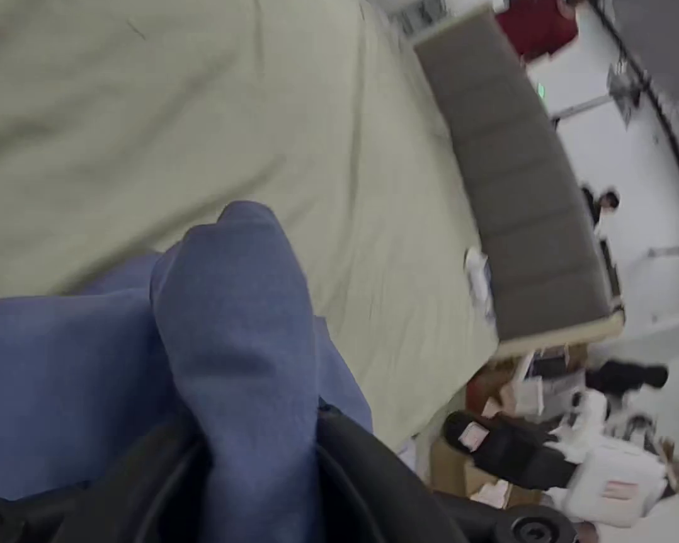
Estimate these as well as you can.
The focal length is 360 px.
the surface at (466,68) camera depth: 107.8 cm.
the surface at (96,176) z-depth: 16.1 cm.
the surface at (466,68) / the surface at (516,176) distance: 42.4 cm.
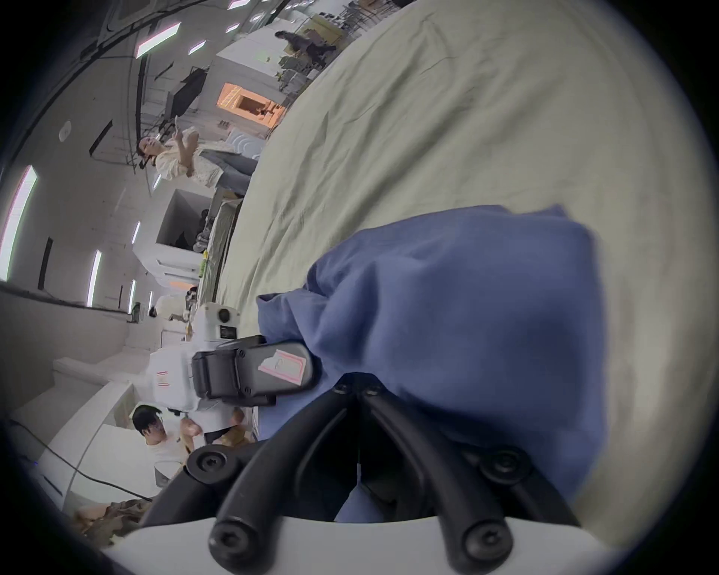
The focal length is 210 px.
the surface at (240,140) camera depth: 202.0 cm.
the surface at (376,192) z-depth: 15.2 cm.
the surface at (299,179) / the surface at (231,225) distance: 169.5 cm.
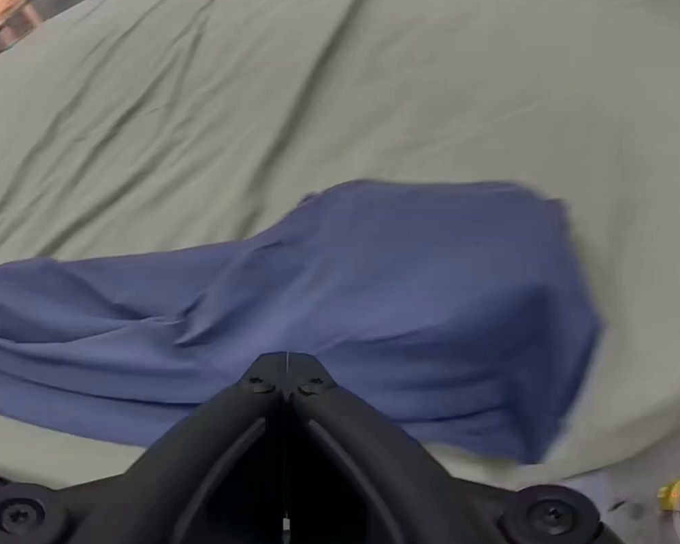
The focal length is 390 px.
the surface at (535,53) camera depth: 30.2 cm.
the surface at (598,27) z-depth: 30.4 cm.
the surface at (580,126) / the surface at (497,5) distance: 20.5 cm.
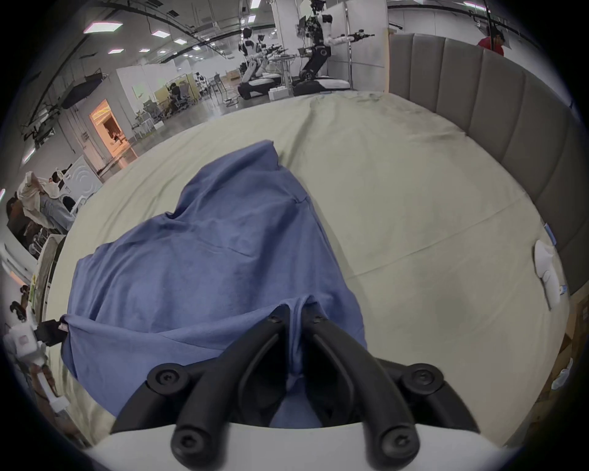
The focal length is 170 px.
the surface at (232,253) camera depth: 17.1 cm.
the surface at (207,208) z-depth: 21.3 cm.
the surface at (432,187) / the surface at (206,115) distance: 390.6 cm.
